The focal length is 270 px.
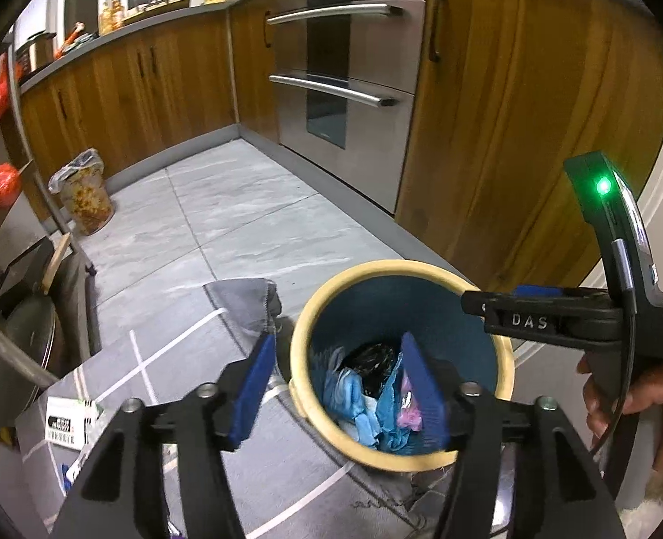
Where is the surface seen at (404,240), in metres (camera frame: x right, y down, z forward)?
(0.190, -0.075, 0.687)

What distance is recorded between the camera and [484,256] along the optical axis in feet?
1.606

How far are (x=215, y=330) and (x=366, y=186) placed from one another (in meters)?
0.543

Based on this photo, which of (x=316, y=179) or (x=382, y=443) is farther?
(x=316, y=179)

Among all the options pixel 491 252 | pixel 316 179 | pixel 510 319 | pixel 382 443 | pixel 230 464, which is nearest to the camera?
pixel 510 319

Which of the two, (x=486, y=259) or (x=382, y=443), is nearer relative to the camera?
(x=382, y=443)

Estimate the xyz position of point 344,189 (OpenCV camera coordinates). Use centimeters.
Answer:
(3.9, -24.1, 79.9)

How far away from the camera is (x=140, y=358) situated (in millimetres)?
282

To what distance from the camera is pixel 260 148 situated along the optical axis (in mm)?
1169

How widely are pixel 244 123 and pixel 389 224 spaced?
979 mm

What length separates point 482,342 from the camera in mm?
310

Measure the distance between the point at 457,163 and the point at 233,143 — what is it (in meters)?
1.222

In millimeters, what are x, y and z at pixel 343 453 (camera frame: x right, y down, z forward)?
(10, 169, 208)

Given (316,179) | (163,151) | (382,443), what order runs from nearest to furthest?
(382,443), (316,179), (163,151)

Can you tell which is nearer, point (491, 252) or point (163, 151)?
point (491, 252)

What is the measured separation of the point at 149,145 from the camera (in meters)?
1.000

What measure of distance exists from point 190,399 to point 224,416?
0.043 feet

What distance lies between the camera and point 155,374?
271 mm

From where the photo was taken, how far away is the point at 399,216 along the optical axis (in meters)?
0.651

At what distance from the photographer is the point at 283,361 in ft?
1.730

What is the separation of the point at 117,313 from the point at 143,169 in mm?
851

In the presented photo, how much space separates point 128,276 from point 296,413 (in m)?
0.737

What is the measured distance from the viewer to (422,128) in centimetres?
46.7
